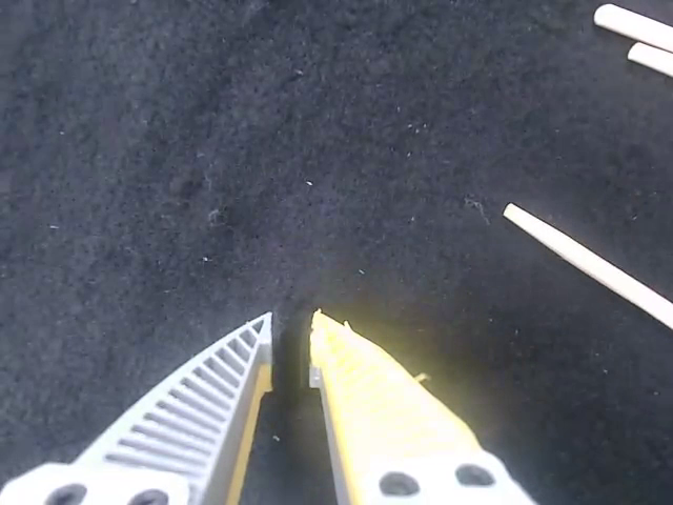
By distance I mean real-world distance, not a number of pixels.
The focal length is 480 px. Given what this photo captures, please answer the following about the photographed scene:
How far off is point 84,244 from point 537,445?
0.133 m

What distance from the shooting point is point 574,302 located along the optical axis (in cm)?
13.5

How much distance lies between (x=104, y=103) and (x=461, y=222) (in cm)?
10.5

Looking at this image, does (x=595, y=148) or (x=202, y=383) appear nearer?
(x=202, y=383)

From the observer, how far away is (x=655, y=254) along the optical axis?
0.450 feet

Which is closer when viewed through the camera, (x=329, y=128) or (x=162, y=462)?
(x=162, y=462)

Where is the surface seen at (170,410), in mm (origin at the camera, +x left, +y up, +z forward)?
(29, -30, 89)

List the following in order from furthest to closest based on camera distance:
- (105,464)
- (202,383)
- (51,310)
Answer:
1. (51,310)
2. (202,383)
3. (105,464)

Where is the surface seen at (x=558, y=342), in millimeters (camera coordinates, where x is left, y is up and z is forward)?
(-66, -27, 135)

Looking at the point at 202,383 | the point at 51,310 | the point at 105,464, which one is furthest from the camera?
the point at 51,310

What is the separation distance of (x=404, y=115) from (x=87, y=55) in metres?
0.091

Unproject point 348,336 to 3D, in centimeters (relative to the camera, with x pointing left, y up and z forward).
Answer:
(-0.6, -2.1, 11.4)

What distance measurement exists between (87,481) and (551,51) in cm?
15.2

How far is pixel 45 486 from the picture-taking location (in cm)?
6.7

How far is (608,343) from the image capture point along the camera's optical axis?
0.443ft

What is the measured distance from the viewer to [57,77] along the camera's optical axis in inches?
5.28

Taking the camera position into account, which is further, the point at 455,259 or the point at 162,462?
the point at 455,259

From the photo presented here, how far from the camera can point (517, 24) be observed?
0.459 ft

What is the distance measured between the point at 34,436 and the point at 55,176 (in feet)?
0.227

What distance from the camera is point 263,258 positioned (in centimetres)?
13.3

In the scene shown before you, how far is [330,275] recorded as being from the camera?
13.3 centimetres

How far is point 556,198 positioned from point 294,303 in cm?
8.0

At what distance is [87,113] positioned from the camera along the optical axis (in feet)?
0.438
